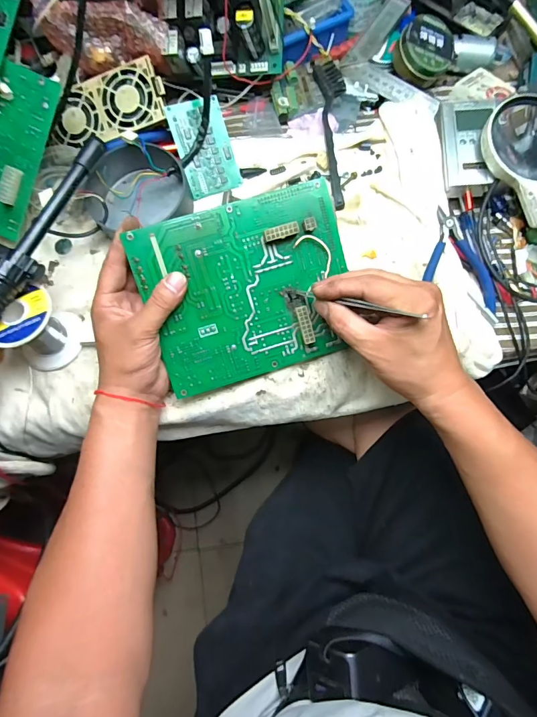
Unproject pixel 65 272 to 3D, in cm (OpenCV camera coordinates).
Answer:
(-22.1, -9.4, 41.8)

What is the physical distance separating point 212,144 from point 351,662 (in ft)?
1.697

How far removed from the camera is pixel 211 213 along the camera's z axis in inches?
13.54

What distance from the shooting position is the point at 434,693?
0.353 m

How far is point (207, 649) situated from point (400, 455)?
29.4 cm

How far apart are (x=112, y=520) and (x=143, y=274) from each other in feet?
0.683

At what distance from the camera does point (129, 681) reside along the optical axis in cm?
26.6

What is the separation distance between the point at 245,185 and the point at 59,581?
41.0 cm

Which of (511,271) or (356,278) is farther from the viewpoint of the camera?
(511,271)

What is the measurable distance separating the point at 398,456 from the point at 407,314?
210mm

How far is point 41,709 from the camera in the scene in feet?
0.777

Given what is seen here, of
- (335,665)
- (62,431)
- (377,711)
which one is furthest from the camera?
(62,431)

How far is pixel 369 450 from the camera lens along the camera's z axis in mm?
460

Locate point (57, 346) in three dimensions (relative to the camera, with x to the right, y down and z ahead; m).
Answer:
(-0.216, -0.013, 0.393)

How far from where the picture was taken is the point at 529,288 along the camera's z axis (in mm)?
405

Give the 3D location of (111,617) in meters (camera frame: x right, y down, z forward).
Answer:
(-0.112, 0.184, 0.273)

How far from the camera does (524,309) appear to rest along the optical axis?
406 millimetres

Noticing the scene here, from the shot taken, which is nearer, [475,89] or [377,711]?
[377,711]

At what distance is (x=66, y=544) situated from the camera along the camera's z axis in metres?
0.292

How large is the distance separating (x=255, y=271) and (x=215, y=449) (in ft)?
2.504

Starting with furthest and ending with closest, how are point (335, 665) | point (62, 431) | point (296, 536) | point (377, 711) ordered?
point (296, 536)
point (62, 431)
point (335, 665)
point (377, 711)

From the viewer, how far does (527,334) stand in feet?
1.296

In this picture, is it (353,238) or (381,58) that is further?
(381,58)
